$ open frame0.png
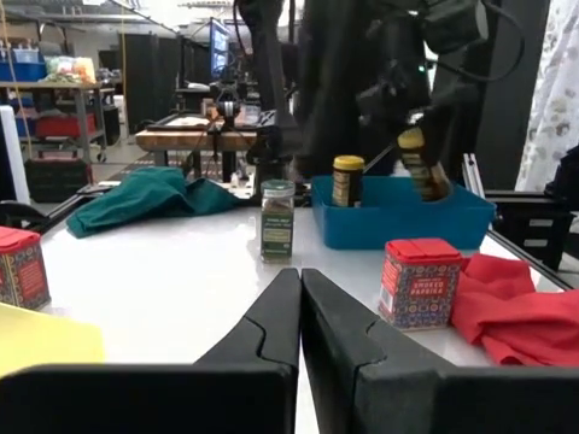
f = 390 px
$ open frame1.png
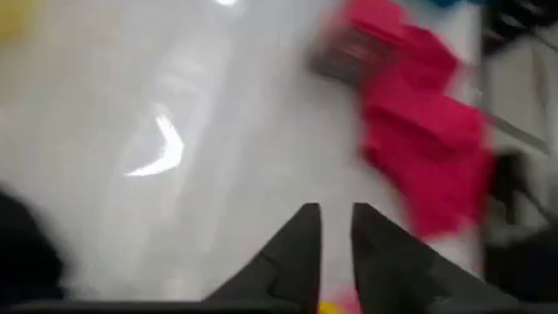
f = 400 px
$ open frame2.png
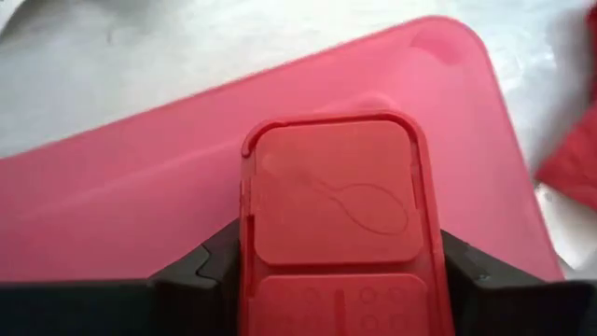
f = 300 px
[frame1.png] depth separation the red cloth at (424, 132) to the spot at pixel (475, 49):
15 centimeters
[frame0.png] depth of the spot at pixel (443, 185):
61 centimeters
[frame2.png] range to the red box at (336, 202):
7 centimeters
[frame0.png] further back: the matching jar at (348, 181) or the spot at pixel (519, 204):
The spot at pixel (519, 204)
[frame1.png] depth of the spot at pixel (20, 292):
23 centimeters
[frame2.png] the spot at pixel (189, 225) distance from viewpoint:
17 centimeters
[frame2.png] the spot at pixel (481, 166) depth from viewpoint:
18 centimeters
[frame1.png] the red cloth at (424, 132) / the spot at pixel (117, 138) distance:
28 centimeters
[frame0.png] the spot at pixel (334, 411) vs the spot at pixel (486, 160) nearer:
The spot at pixel (334, 411)
